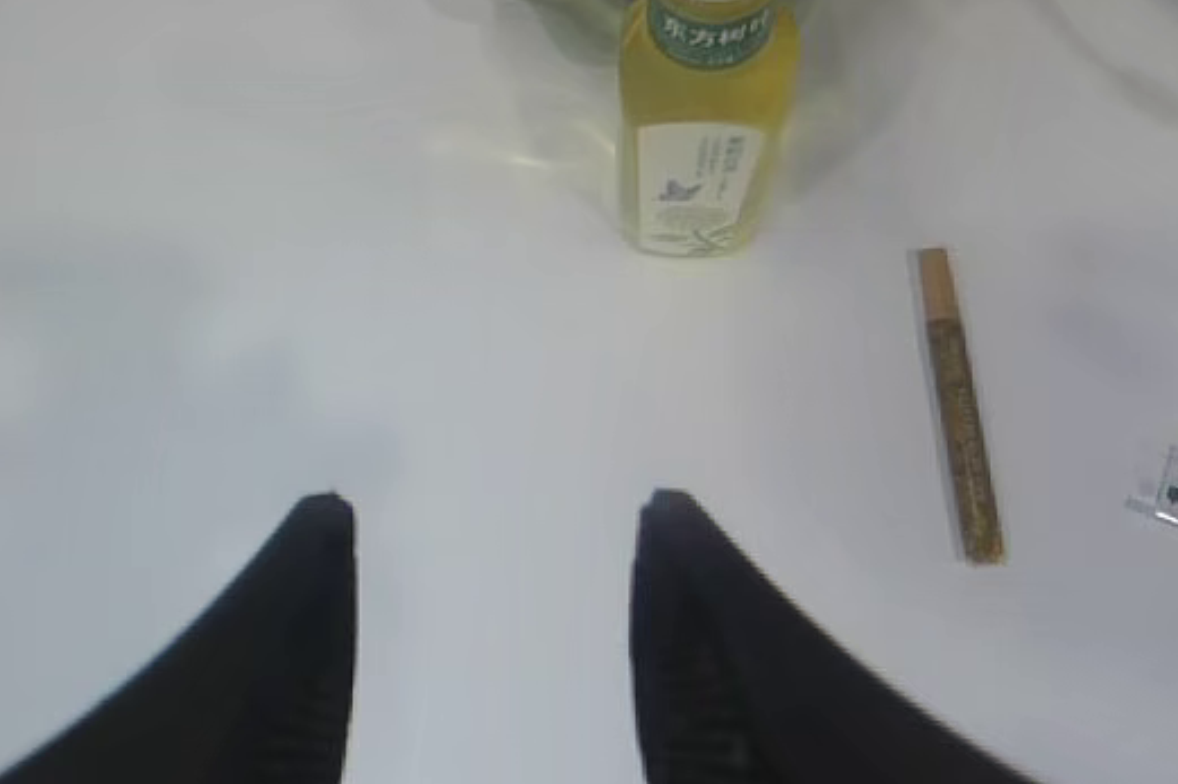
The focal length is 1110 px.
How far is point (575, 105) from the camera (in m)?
0.529
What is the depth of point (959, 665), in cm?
42.2
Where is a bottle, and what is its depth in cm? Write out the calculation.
Position in the image: (708, 41)
Opposite edges: (623, 51), (797, 55)
Apparent size = sqrt((797 - 623)^2 + (55 - 51)^2) = 174 px
Real size ≈ 5.8 cm
Depth = focal length * real size / apparent size = 1110 * 5.8 / 174 = 37.0 cm
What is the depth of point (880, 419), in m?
0.458
